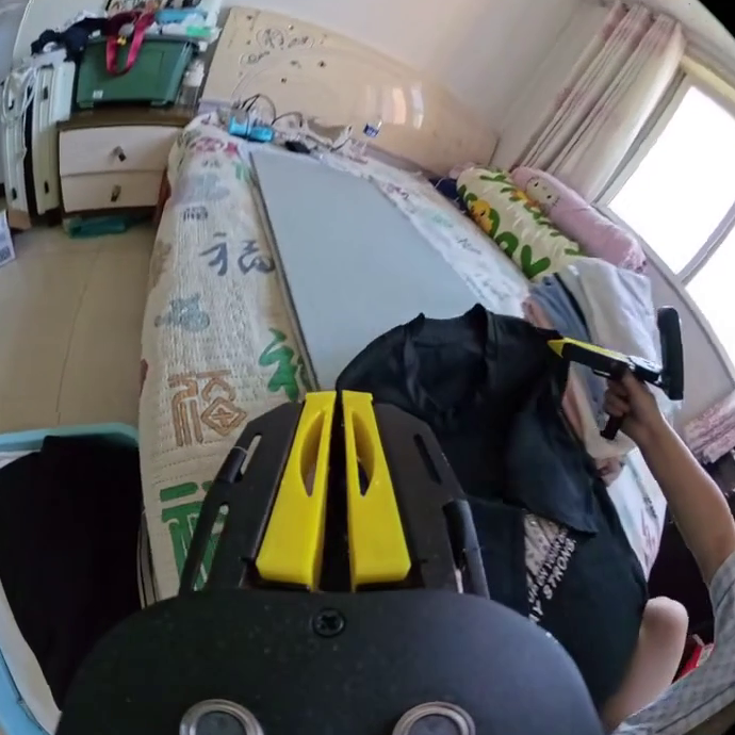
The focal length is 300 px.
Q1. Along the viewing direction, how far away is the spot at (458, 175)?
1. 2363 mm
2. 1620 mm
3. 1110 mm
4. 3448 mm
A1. 2

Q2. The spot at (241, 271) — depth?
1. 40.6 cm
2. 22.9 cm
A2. 1

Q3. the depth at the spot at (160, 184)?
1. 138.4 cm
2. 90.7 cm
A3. 2

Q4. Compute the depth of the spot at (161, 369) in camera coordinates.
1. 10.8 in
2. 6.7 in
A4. 1

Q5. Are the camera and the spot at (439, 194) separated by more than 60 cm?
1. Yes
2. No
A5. 1

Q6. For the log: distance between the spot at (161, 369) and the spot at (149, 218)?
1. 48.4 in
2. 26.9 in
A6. 1

